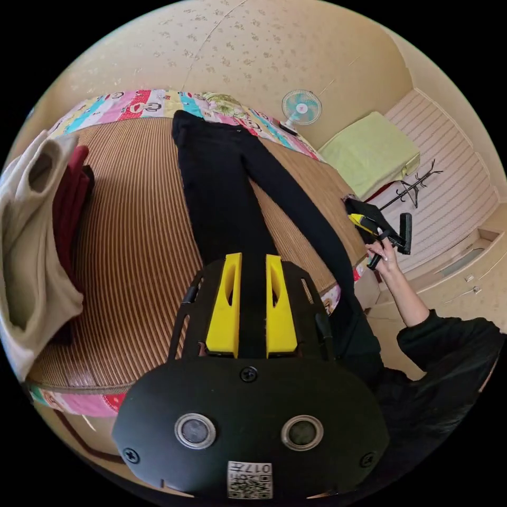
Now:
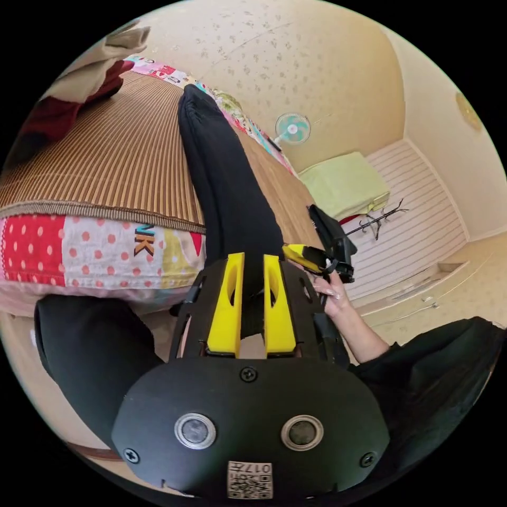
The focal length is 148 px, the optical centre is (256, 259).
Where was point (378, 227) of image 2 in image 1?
[416, 194]
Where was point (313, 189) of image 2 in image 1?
[341, 164]
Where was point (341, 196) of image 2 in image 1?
[372, 166]
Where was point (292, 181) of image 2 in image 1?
[320, 172]
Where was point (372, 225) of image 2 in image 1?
[409, 192]
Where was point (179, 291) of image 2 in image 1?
hidden
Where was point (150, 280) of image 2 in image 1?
hidden
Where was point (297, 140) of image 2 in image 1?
[310, 119]
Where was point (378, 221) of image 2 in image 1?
[415, 187]
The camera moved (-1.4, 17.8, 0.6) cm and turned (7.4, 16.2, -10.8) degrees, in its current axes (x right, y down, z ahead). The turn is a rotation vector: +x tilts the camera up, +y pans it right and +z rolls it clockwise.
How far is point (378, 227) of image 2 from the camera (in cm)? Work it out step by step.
Same point in image 1: (416, 194)
Lens distortion: too large to triangulate
Depth by eye ≈ 184.8 cm
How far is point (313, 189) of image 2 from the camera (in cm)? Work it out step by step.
Same point in image 1: (341, 164)
Lens distortion: too large to triangulate
Depth by eye ≈ 207.4 cm
